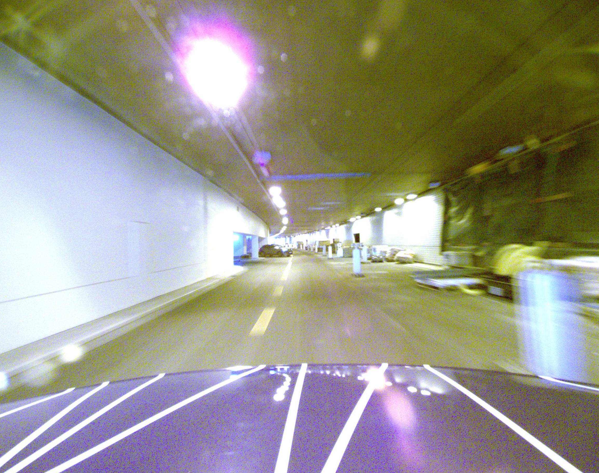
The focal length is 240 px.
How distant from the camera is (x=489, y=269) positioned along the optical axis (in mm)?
8749

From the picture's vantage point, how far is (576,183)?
639cm

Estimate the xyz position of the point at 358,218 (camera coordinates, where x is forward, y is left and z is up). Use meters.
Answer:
(29.22, -7.33, 2.23)

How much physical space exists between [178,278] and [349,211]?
57.3 feet

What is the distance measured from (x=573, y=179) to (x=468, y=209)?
4.12 meters

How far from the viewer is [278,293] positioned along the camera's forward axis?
7.99 m

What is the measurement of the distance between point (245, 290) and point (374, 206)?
46.4 feet

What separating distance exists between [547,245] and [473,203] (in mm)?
3627

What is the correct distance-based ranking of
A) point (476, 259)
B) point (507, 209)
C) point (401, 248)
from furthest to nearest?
point (401, 248) → point (476, 259) → point (507, 209)

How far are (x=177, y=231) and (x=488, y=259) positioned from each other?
11.7 meters

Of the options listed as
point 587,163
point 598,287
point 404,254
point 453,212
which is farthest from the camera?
point 404,254

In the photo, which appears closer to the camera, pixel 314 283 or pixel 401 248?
pixel 314 283

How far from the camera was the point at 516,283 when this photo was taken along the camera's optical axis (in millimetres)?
6738

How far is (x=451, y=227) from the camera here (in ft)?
38.6

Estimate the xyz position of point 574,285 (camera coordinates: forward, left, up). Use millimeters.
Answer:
(5153, -6173, -1097)

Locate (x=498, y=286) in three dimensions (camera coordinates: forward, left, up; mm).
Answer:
(6209, -5340, -1334)

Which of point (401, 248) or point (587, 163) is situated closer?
point (587, 163)

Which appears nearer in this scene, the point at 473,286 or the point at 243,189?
the point at 473,286

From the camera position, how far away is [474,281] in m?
6.83

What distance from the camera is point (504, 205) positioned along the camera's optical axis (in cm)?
863

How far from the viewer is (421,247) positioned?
579 inches

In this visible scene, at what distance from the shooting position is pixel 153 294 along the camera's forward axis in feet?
21.7

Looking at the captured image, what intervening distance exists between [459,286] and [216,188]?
10.7 m
